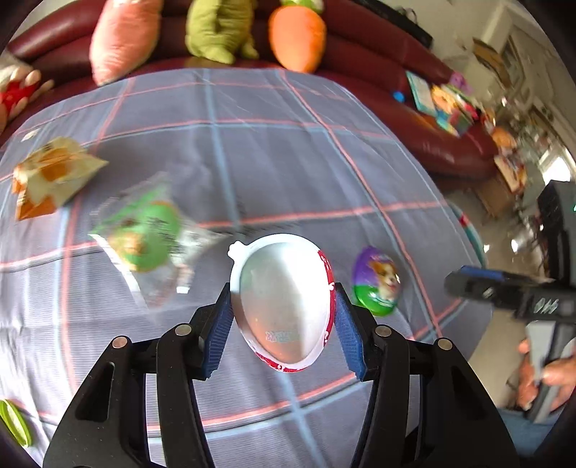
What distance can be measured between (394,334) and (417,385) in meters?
0.156

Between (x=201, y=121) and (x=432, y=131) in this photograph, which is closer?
(x=201, y=121)

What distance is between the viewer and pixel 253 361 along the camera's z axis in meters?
0.135

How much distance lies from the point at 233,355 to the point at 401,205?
266mm

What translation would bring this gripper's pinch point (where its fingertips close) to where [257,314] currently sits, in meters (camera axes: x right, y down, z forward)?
(-0.012, 0.006, -0.022)

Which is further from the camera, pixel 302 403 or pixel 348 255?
pixel 348 255

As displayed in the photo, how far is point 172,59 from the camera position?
20.58 inches

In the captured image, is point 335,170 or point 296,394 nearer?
point 296,394

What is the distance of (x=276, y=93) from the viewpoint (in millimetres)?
353

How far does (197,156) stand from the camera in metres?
0.219

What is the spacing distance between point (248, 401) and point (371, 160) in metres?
0.333

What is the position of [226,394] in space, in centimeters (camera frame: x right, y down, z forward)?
(-3.7, 10.8, 11.7)

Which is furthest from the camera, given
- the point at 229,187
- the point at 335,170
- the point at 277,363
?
the point at 335,170

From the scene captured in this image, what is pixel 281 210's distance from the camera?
0.209 metres

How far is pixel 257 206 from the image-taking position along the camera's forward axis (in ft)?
0.671

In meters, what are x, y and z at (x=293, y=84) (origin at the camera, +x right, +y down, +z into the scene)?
(0.025, -0.329, 0.405)

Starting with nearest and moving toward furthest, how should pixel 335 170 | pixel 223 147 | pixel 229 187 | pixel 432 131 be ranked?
pixel 229 187 < pixel 223 147 < pixel 335 170 < pixel 432 131

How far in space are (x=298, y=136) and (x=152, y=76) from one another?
35.1cm

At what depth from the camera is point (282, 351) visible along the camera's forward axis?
0.338ft

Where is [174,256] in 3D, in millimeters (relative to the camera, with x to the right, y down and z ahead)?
(-67, 14, 127)

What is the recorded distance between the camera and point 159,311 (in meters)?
0.134

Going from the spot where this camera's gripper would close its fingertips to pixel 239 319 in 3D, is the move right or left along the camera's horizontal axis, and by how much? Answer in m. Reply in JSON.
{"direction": "left", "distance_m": 0.021}

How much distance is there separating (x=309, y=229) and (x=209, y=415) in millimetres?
178

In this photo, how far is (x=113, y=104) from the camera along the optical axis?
0.805 ft

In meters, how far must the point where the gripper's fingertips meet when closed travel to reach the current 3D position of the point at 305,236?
0.080

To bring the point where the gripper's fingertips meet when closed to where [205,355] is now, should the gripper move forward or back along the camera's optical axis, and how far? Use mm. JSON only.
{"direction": "back", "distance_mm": 64}

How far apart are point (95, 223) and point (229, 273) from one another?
0.137 m
